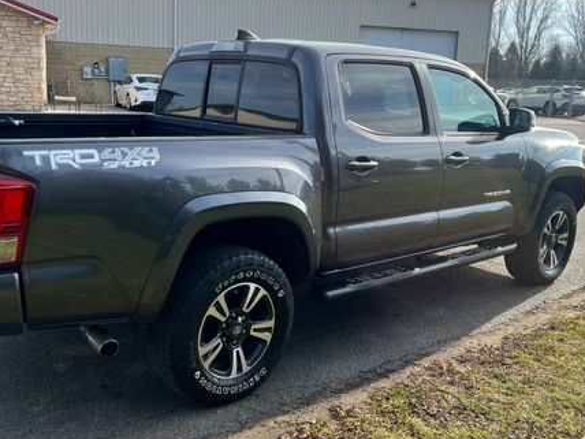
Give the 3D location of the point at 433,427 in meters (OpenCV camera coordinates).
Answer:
(0.71, 1.05, 3.44)

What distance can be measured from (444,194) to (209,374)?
2189 mm

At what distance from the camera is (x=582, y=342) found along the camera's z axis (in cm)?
465

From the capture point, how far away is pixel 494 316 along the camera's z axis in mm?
5289

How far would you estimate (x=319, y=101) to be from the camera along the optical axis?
13.1ft

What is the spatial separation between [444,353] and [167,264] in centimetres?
215

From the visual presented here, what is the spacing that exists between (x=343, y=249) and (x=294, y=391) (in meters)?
0.91

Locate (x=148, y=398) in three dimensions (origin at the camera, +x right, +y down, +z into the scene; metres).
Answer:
(-0.80, 0.99, 3.71)

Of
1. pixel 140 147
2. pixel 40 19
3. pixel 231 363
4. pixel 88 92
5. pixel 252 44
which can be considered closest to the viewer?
pixel 140 147

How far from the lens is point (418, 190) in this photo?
180 inches

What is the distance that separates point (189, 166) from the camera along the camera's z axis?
3267mm

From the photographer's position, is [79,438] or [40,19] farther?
[40,19]

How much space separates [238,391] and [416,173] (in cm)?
187

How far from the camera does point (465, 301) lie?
5.65 meters

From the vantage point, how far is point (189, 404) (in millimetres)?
3647

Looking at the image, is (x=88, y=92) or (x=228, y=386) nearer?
(x=228, y=386)

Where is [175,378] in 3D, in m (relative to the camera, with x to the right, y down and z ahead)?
(-0.60, 0.81, 3.42)

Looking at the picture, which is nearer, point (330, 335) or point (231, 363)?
point (231, 363)

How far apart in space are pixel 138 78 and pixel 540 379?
79.2 feet

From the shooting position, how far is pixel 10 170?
8.95 feet

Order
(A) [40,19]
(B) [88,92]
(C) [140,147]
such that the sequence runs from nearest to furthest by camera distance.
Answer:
(C) [140,147] → (A) [40,19] → (B) [88,92]

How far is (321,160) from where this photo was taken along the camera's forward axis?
394 centimetres

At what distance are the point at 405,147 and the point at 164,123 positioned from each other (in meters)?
1.82
